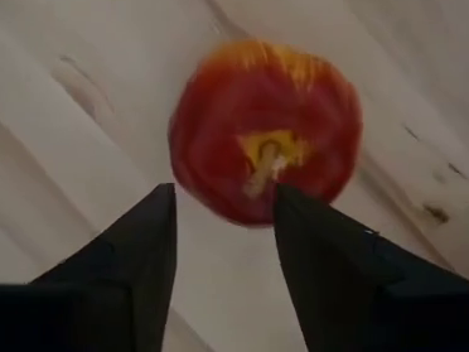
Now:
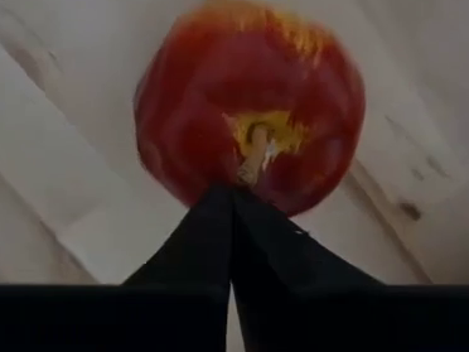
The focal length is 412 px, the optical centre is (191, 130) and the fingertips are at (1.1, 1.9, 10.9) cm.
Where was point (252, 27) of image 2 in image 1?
[255, 63]
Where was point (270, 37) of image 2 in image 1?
[270, 71]
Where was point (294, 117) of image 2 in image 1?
[295, 135]
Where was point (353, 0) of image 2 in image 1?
[363, 27]
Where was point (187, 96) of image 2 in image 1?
[206, 124]
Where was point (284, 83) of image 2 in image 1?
[284, 108]
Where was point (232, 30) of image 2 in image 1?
[239, 68]
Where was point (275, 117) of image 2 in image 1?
[279, 136]
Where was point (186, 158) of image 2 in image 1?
[209, 173]
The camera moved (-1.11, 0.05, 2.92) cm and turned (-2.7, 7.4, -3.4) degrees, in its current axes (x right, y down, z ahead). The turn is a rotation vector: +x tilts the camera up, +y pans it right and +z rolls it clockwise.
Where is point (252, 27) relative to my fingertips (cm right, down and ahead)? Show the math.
Match in image 1: (255, 63)
Lens distortion: small
Corrected for the turn = (255, 63) rotated by (2.7, -7.4, 3.4) degrees = (206, 46)
Disparity in x = 206 - 252 = -46 px
Pixels from centre = 206 - 191 = 15 px
Depth = (focal length * move right - pixels from centre * move ahead) / disparity = (412 * (-1.11) - 15 * 2.92) / (-46) = (-457.32 - 43.8) / (-46) = -501.12 / (-46) = 10.9 cm
Right of the camera = (x - centre x) * depth / focal length = (252 - 191) * 10.9 / 412 = 1.6 cm
Down from the camera = (y - centre y) * depth / focal length = (27 - 130) * 10.9 / 412 = -2.7 cm
From the fingertips = (right, down, depth) - fingertips = (1.6, -2.7, 10.9) - (1.1, 1.9, 10.9) = (0.5, -4.6, 0.0) cm
Between the fingers? no
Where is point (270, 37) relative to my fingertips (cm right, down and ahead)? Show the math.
Match in image 1: (270, 71)
Lens distortion: small
Corrected for the turn = (270, 71) rotated by (2.7, -7.4, 3.4) degrees = (220, 55)
Disparity in x = 220 - 270 = -50 px
Pixels from centre = 220 - 191 = 29 px
Depth = (focal length * move right - pixels from centre * move ahead) / disparity = (412 * (-1.11) - 29 * 2.92) / (-50) = (-457.32 - 84.68) / (-50) = -542 / (-50) = 10.8 cm
Right of the camera = (x - centre x) * depth / focal length = (270 - 191) * 10.8 / 412 = 2.1 cm
Down from the camera = (y - centre y) * depth / focal length = (37 - 130) * 10.8 / 412 = -2.4 cm
From the fingertips = (right, down, depth) - fingertips = (2.1, -2.4, 10.8) - (1.1, 1.9, 10.9) = (1.0, -4.3, -0.1) cm
Between the fingers? no
